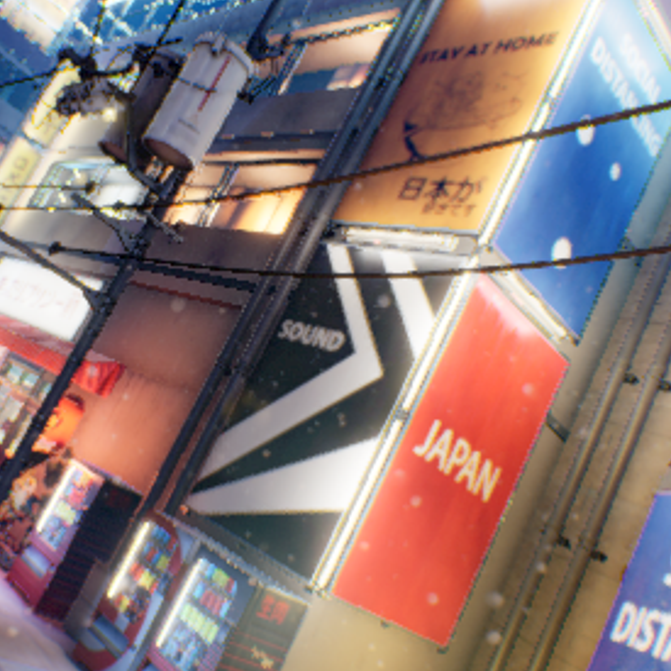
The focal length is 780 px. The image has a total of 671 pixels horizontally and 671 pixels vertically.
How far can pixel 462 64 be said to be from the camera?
460 inches

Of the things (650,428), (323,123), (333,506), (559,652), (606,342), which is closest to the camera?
(333,506)

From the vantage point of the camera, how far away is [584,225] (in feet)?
37.8

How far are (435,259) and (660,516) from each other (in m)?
4.40

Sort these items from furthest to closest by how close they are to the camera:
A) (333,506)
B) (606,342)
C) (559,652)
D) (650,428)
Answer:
(606,342)
(650,428)
(559,652)
(333,506)

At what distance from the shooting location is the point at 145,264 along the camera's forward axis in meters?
15.0

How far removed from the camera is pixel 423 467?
391 inches

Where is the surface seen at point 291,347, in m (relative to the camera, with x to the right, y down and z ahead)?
(-0.69, 0.15, 10.98)

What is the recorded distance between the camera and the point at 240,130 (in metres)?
15.2

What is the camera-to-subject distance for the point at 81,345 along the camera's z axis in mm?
9974

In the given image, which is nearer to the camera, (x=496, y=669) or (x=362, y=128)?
(x=496, y=669)

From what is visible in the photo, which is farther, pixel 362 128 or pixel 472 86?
pixel 362 128

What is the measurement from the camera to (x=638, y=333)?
1202cm

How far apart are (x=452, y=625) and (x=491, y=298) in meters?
4.40

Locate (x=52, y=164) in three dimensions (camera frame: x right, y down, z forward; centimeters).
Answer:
(-807, -485, 2097)

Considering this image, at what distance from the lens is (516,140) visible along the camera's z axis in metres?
4.07

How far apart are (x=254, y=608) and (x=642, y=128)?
8.85 metres

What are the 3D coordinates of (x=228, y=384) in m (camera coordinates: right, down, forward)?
(-1.61, 0.69, 11.15)

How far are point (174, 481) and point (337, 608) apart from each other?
3315 millimetres

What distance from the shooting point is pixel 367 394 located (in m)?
9.77

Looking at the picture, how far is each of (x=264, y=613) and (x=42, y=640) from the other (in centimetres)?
323

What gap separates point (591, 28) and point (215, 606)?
8.84 metres

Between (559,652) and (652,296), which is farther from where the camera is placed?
(652,296)
